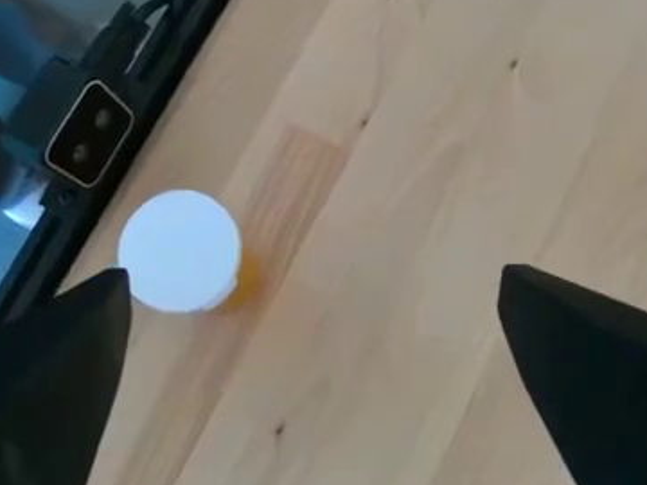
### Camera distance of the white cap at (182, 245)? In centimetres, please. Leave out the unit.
21.0

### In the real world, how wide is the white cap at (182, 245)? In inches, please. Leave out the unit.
1.8

